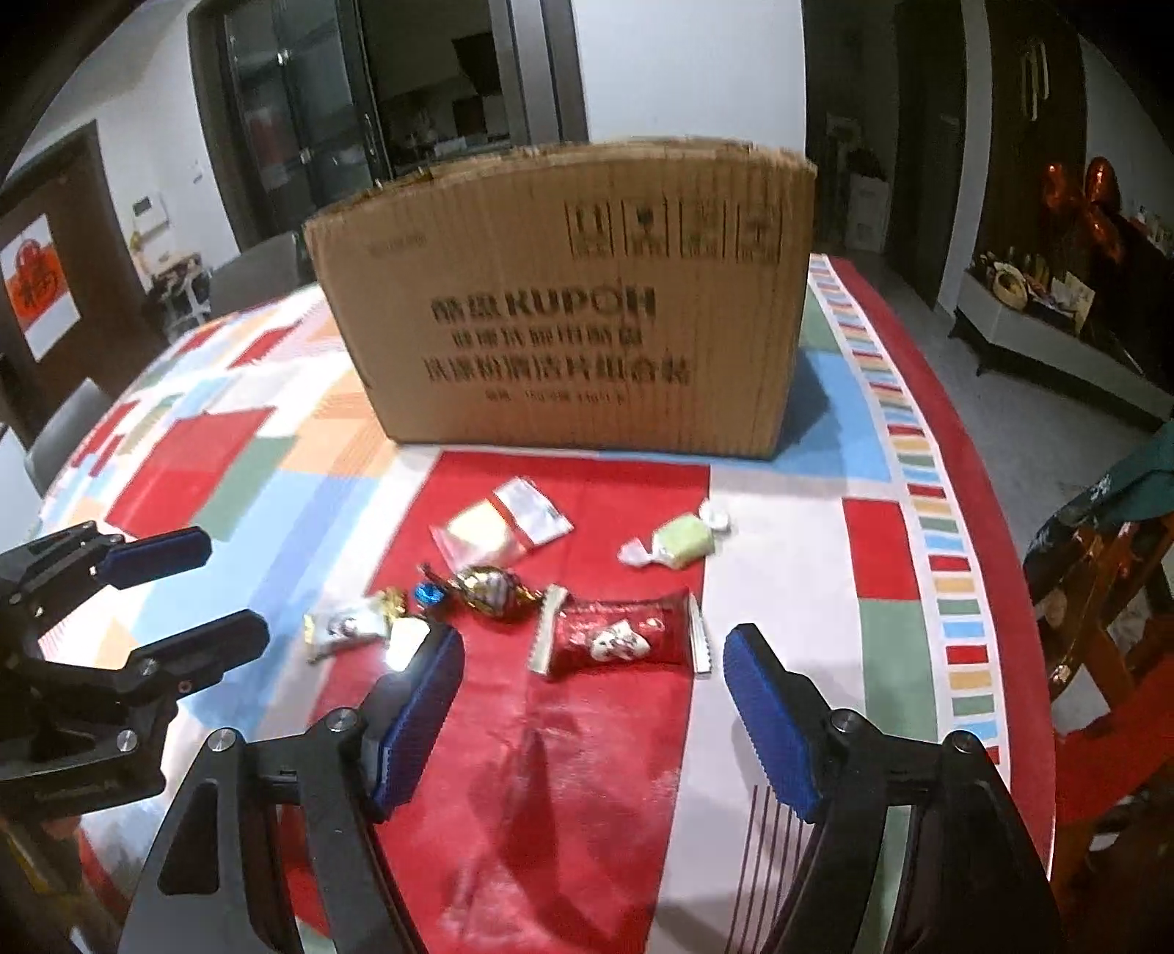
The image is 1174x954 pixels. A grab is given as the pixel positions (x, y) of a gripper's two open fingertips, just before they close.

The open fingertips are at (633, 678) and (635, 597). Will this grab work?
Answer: Yes

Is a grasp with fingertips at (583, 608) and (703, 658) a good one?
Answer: No

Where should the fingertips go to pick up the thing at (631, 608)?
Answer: [[616, 589], [619, 691]]

